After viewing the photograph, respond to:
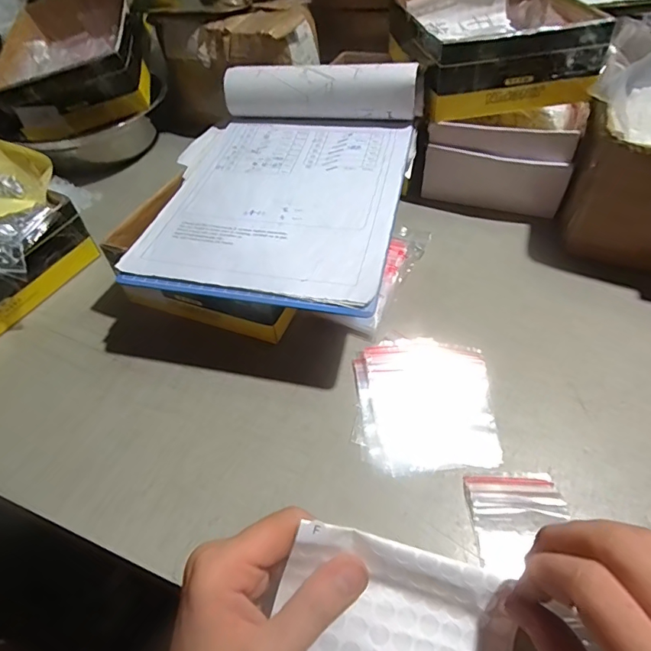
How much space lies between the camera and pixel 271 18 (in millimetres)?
574

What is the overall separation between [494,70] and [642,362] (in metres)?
0.311

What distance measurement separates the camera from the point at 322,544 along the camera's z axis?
227mm

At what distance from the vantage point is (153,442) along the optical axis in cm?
34.5

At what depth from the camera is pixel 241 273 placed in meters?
0.351

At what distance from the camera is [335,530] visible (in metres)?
0.226

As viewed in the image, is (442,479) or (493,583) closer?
(493,583)

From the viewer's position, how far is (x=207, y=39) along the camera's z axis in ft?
1.909

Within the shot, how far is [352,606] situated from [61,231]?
1.422 ft

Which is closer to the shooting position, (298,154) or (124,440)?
(124,440)

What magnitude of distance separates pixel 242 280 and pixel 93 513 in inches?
7.82

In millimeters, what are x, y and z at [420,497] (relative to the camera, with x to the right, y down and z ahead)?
(66, 119, 305)

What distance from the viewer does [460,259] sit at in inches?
18.27

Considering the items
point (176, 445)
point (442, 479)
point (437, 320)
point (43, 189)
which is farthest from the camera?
point (43, 189)

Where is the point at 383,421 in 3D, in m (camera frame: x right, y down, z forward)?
(0.045, 0.075, 0.343)

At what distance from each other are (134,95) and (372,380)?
1.615ft

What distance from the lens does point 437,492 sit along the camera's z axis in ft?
1.005

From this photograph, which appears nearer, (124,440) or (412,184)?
(124,440)

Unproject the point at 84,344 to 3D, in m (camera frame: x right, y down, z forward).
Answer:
(-0.228, 0.018, 0.418)

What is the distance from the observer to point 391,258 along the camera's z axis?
0.443m

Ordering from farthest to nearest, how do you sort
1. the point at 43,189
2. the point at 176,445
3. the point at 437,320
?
the point at 43,189, the point at 437,320, the point at 176,445

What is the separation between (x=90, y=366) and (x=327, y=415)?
22.2 centimetres

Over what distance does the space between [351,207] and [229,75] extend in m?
0.237
